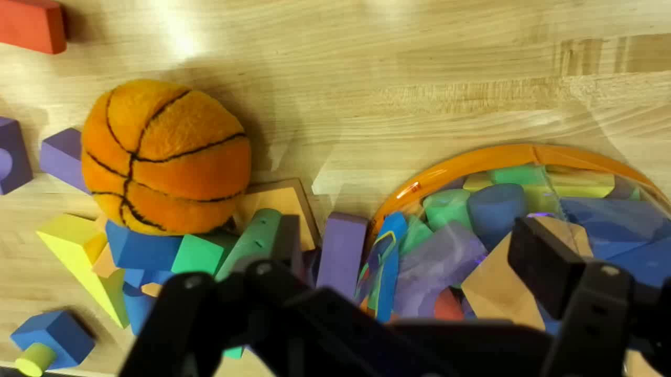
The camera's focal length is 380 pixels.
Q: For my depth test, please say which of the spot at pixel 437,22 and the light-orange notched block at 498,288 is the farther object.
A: The spot at pixel 437,22.
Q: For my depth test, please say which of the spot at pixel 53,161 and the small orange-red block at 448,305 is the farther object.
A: The spot at pixel 53,161.
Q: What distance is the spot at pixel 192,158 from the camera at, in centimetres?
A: 29.2 centimetres.
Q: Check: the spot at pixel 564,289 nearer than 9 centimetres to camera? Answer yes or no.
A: No.
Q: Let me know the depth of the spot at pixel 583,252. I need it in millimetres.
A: 235 millimetres.
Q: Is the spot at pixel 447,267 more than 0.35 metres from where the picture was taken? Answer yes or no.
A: No.
